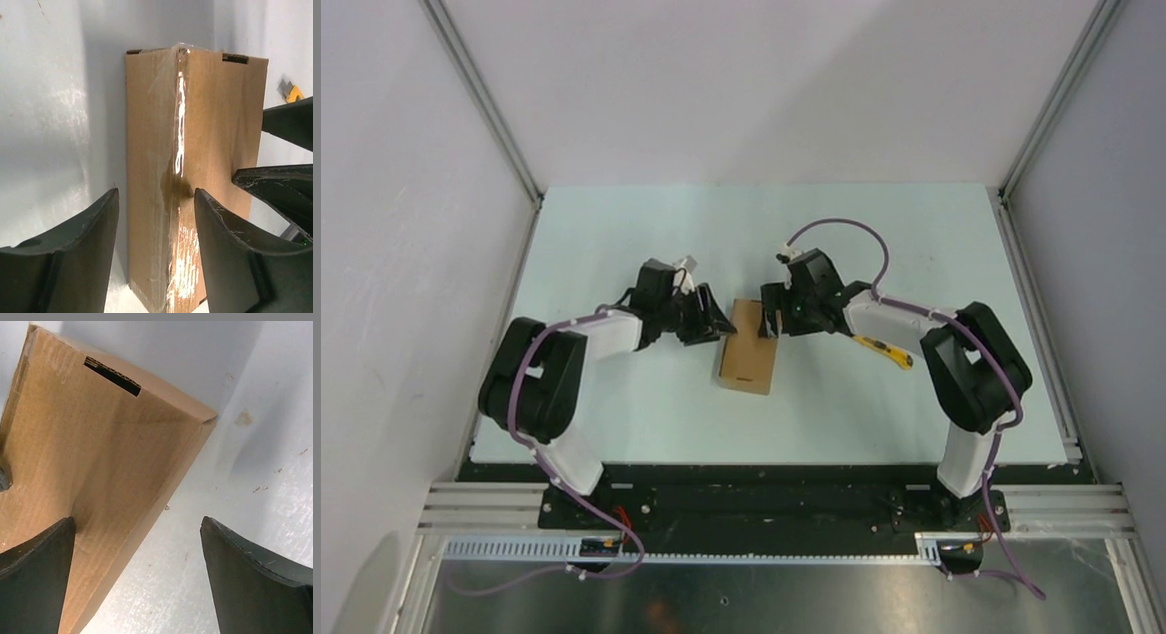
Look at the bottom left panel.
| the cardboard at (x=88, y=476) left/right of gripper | Left. |
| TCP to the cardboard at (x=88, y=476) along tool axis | 0.6 in. |
